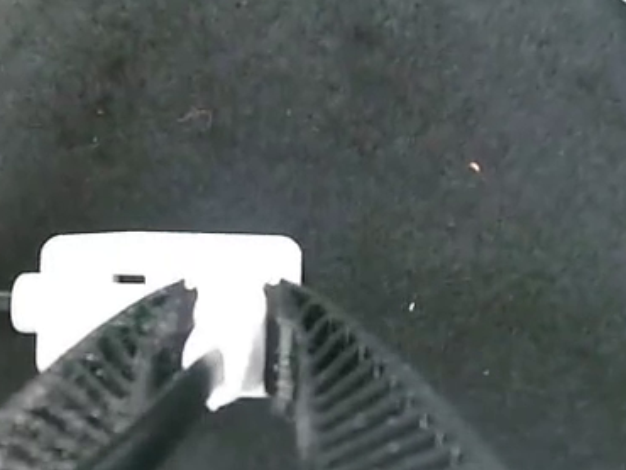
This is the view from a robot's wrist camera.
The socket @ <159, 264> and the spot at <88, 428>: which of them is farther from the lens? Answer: the socket @ <159, 264>
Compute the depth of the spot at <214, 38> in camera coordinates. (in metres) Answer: approximately 0.156 metres
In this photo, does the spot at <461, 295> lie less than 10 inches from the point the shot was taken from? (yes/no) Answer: yes
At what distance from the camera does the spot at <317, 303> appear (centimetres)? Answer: approximately 12.4 centimetres
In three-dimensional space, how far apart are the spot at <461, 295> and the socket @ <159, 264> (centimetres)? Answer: approximately 6.0 centimetres
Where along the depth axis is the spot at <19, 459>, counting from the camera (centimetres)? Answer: approximately 8.6 centimetres
